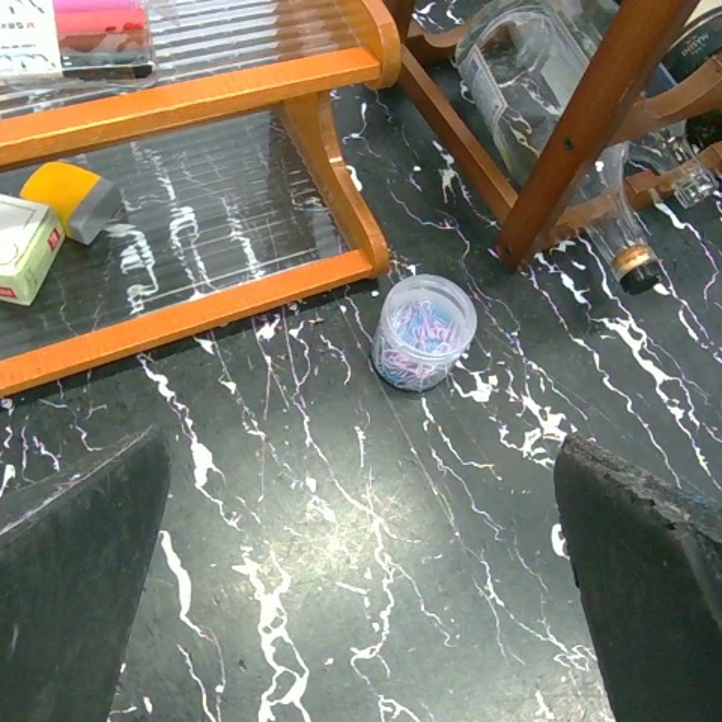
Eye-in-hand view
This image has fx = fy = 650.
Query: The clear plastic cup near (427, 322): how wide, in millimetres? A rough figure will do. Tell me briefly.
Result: About 54 millimeters across.
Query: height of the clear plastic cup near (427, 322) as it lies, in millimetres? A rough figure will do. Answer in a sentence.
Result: It's 56 millimeters tall.
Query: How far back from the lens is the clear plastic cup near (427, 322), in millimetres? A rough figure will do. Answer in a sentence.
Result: Its depth is about 402 millimeters.
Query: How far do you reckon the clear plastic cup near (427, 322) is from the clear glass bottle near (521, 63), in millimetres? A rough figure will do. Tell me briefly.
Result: Approximately 264 millimeters.
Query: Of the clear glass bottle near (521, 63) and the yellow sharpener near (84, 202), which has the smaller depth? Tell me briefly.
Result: The yellow sharpener, it seems.
